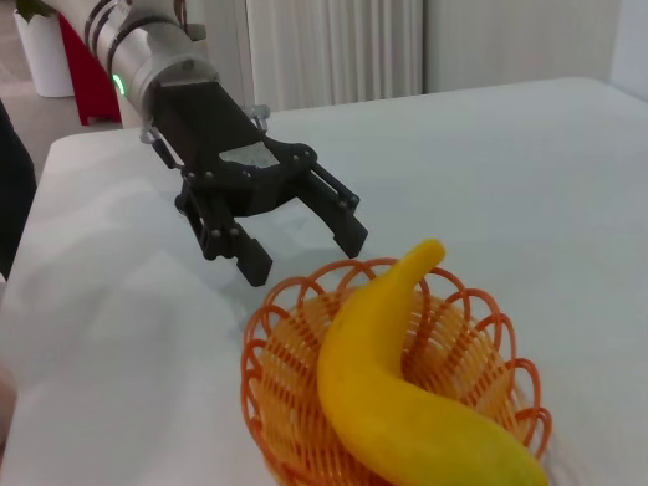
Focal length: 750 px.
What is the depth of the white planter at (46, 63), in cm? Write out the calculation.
Real size ~ 37.3 cm
Endpoints: (36, 16), (53, 96)
Size in the image = sqrt((53 - 36)**2 + (96 - 16)**2) = 82 px
Distance from the camera = focal length * real size / size in the image = 750 * 37.3 / 82 = 341.2 cm
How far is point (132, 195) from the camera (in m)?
0.637
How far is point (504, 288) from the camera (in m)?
0.465
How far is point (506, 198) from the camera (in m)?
0.587
